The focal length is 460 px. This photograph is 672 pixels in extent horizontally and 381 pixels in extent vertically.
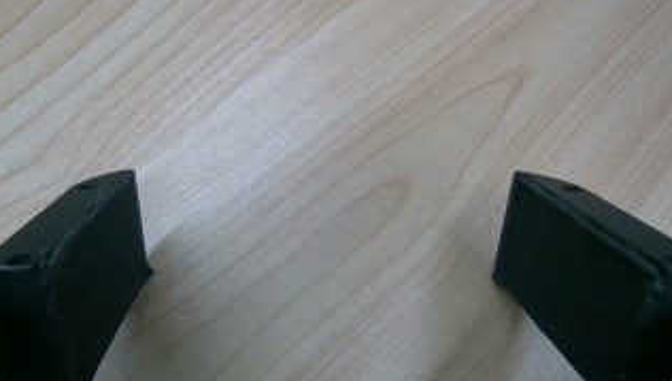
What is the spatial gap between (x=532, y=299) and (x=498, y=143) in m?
0.05

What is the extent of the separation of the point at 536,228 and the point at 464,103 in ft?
0.17

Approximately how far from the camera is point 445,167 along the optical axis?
0.379ft

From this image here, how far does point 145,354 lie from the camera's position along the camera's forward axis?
0.09 meters

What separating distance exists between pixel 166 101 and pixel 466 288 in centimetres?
8.5

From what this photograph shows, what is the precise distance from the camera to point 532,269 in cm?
8.2

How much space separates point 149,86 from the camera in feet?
0.39

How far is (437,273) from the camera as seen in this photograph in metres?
0.10

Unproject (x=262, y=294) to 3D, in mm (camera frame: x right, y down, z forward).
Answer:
(-16, 22, 97)

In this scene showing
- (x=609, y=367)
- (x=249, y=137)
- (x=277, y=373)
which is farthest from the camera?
(x=249, y=137)

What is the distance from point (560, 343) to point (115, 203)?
0.249 ft

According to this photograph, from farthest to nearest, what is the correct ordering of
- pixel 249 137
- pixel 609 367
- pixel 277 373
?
pixel 249 137
pixel 277 373
pixel 609 367

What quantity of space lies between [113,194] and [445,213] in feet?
0.24

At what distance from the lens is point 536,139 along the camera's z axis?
0.12 metres

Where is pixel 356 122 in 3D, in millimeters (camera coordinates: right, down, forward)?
(5, -17, 119)

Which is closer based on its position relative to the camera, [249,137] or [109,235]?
[109,235]

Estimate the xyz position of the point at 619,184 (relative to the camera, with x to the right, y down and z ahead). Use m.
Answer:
(0.069, -0.001, 0.119)

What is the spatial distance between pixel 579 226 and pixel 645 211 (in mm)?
59

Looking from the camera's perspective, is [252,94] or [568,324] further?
[252,94]

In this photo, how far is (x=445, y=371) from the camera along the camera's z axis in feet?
0.31

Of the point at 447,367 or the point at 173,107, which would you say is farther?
the point at 173,107

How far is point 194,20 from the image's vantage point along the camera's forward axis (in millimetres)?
129

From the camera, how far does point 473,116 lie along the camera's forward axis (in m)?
0.12
